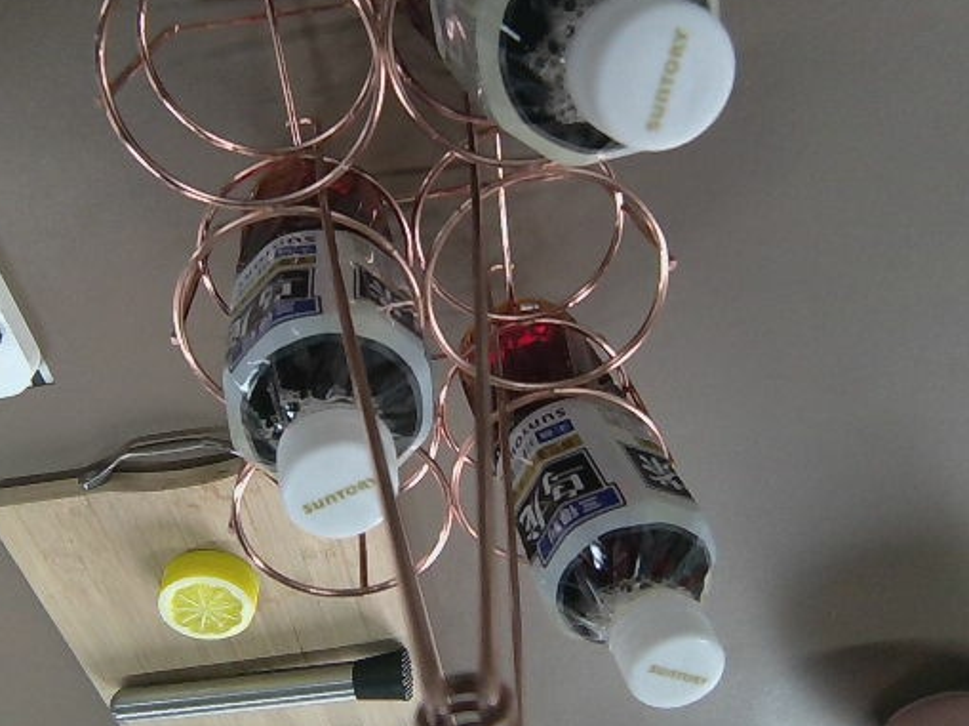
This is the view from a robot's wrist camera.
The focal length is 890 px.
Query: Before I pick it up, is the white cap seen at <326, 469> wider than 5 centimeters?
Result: No
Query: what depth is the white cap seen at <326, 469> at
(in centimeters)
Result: 24.7
